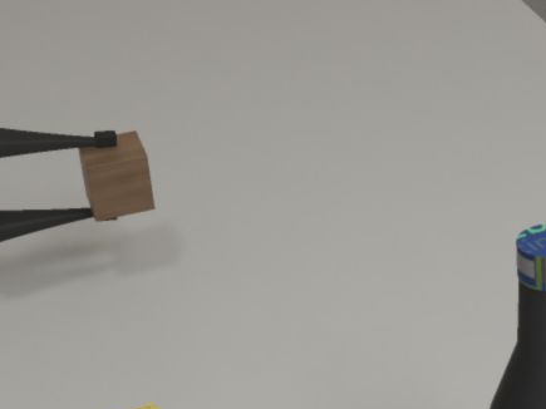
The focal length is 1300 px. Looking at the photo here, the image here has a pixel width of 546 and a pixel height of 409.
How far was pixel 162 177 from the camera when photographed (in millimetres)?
1215

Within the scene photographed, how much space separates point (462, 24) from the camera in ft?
4.85

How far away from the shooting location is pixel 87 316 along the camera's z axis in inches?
39.64

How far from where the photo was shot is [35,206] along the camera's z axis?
1.19 metres

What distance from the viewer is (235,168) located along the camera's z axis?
1.21 meters

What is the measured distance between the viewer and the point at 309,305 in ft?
3.23

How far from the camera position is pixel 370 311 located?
3.171ft
